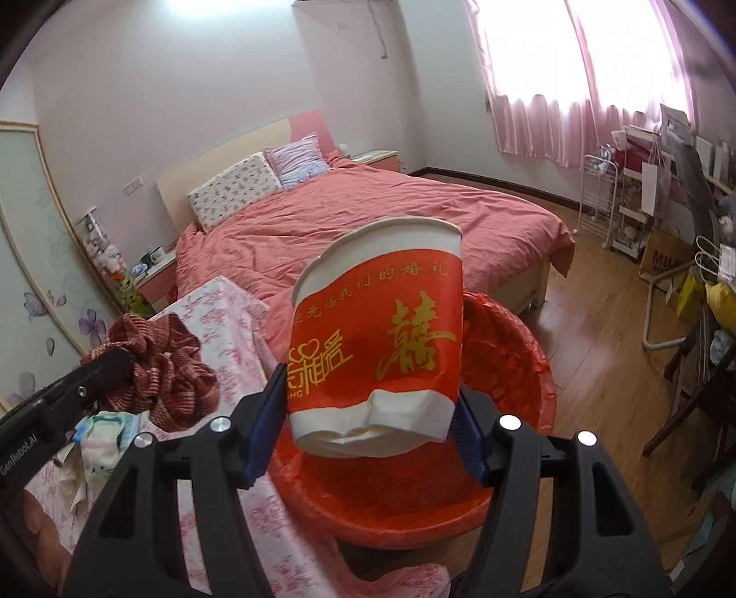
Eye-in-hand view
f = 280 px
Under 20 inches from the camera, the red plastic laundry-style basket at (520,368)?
Yep
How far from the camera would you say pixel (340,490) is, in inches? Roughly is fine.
Estimated at 10 inches.
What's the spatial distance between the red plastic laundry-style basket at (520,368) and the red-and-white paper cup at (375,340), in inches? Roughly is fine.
I'd say 9 inches.
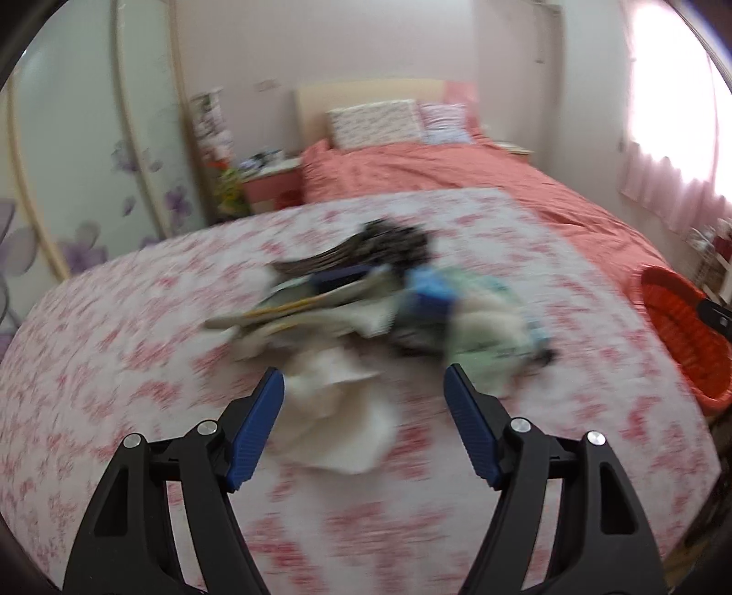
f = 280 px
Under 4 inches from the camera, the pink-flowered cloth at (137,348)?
Nope
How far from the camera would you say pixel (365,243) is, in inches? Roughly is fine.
Estimated at 10 inches.
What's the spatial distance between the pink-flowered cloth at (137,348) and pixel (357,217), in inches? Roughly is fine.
I'd say 13 inches.
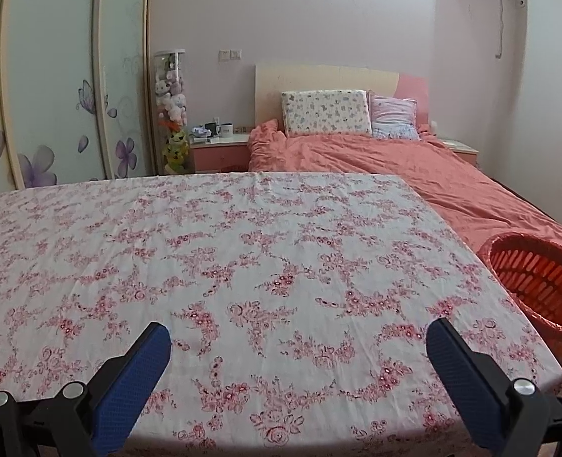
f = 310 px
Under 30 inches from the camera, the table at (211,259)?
Yep
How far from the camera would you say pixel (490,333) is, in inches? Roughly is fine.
Estimated at 10 inches.
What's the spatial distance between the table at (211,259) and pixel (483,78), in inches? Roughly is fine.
I'd say 127 inches.
